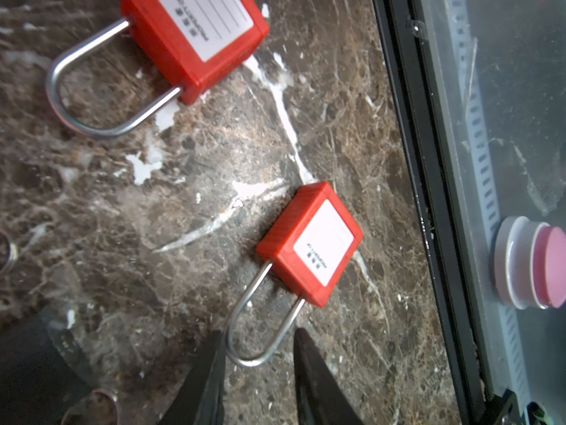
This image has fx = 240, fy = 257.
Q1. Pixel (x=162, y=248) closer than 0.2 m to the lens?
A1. Yes.

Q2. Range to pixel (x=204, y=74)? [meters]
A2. About 0.088 m.

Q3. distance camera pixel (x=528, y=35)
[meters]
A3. About 0.315 m.

